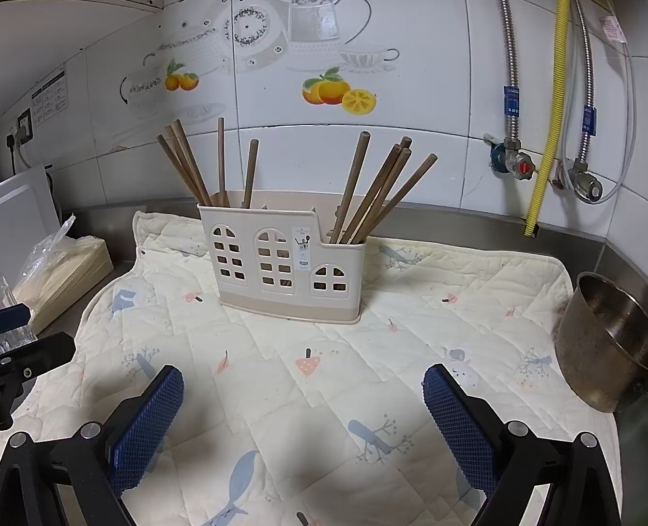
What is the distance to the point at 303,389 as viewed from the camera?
271 mm

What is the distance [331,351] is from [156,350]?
8.21 inches

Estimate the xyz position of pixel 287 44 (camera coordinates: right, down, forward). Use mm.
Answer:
(-43, -305, 329)

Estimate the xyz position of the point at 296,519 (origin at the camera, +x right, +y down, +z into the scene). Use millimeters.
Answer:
(-16, 186, 156)

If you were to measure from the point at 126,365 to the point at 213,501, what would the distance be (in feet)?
0.65

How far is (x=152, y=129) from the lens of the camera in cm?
41.0

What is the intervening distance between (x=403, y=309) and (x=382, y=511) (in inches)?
10.18

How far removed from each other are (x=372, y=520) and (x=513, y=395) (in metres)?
0.20

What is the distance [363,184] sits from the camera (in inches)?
16.47

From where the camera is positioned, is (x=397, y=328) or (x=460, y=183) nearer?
(x=397, y=328)

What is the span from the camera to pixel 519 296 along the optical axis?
38.4 cm

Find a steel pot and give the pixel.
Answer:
[611, 342]

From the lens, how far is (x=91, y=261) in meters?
0.43

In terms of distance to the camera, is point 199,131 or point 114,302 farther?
point 199,131

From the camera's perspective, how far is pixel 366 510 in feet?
0.54

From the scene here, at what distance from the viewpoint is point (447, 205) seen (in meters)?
0.41

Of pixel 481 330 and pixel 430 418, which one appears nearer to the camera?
pixel 430 418

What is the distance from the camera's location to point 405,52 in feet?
1.03
